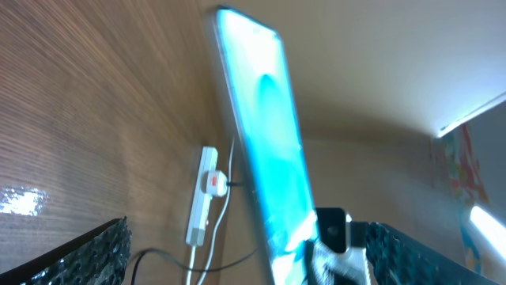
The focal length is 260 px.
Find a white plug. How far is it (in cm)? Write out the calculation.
Pixel: (217, 188)
Opposite edges: (215, 196), (218, 171)
Size in the image = √((218 − 215)² + (196 − 171)²) = 25 px
Physical size ≈ 5.1 cm
Depth = focal length × physical size ÷ size in the image = 260 × 5.1 ÷ 25 = 53.0 cm
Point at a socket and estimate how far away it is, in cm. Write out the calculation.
Pixel: (198, 222)
Opposite edges: (193, 246), (211, 147)
Size in the image = √((211 − 193)² + (246 − 147)²) = 101 px
Physical size ≈ 20.4 cm
Depth = focal length × physical size ÷ size in the image = 260 × 20.4 ÷ 101 = 52.5 cm
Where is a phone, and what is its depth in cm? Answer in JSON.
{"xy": [250, 43], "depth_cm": 10.9}
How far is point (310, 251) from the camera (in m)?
0.137
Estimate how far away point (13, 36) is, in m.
0.160
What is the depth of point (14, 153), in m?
0.165
